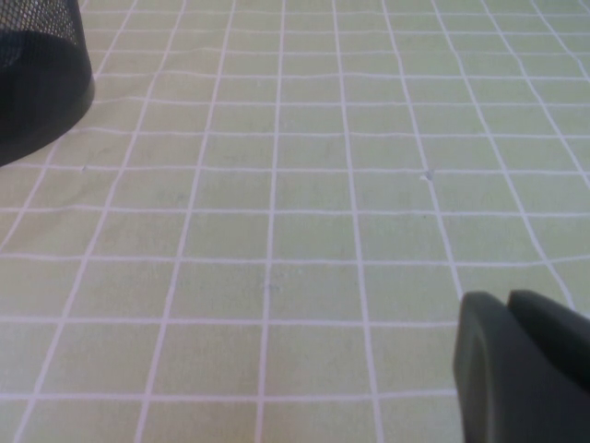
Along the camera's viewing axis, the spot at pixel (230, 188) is 406 millimeters out.
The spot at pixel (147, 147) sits 446 millimeters from the camera.
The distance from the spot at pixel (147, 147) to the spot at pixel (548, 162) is 314 millimeters.
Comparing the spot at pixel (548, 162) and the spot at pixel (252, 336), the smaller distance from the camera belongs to the spot at pixel (252, 336).
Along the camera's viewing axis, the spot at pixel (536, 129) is 473 millimeters out.
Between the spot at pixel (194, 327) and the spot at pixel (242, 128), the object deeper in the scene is the spot at pixel (242, 128).
